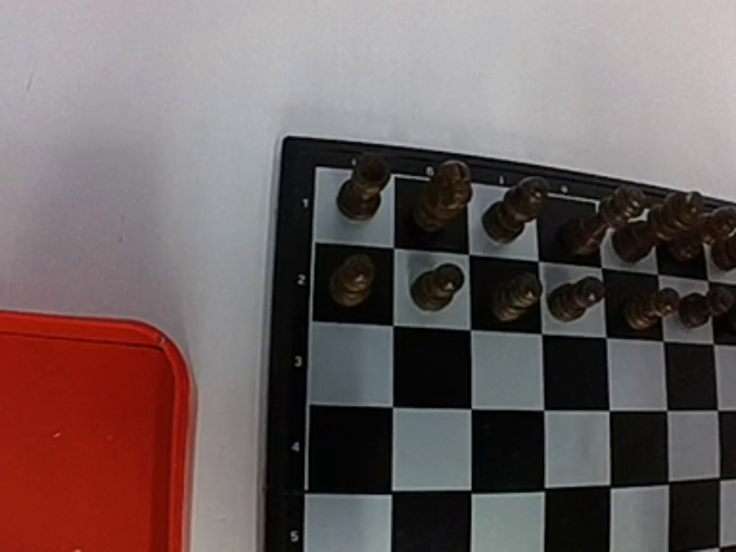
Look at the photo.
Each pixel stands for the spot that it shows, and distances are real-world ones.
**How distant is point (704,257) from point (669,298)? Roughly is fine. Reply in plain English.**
Close to 6 cm.

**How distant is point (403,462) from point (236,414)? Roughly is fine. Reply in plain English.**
Close to 7 cm.

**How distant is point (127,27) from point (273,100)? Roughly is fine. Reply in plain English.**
Close to 8 cm.

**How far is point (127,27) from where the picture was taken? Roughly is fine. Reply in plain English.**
Approximately 28 cm.

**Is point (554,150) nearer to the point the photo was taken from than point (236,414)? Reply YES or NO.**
NO

